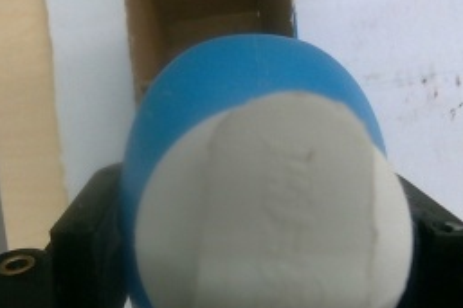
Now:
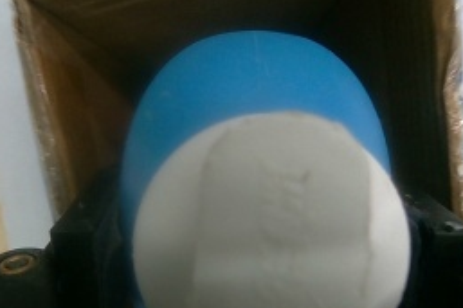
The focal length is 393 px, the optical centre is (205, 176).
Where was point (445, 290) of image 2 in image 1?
on the gripper
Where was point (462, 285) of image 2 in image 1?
on the gripper
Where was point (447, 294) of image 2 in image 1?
on the gripper
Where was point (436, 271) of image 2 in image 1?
on the gripper
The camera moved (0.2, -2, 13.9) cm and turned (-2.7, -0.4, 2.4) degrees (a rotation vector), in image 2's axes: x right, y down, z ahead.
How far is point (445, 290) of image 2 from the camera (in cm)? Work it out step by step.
Match in image 1: it moves with the camera, so can't triangulate
Depth ~ 7.2 cm
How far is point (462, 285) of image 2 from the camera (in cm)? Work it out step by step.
Match in image 1: it moves with the camera, so can't triangulate
Depth ~ 7.2 cm
